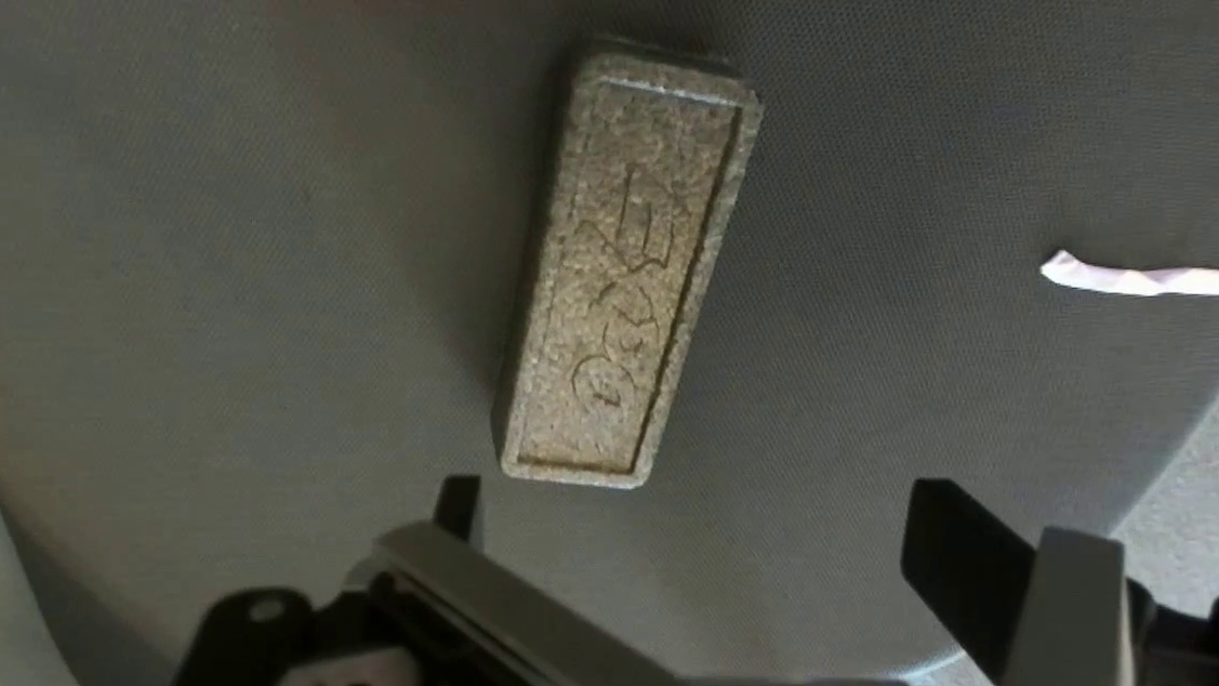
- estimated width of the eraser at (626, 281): 5 cm
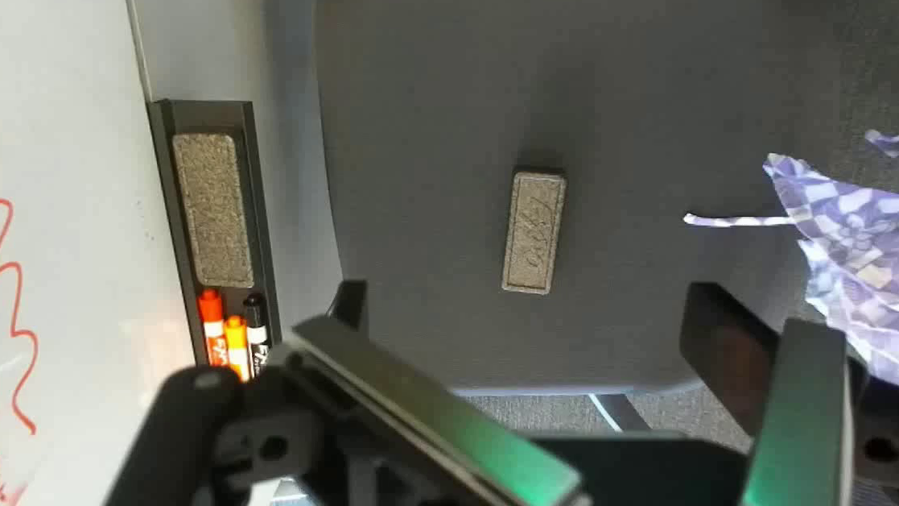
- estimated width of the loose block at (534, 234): 5 cm
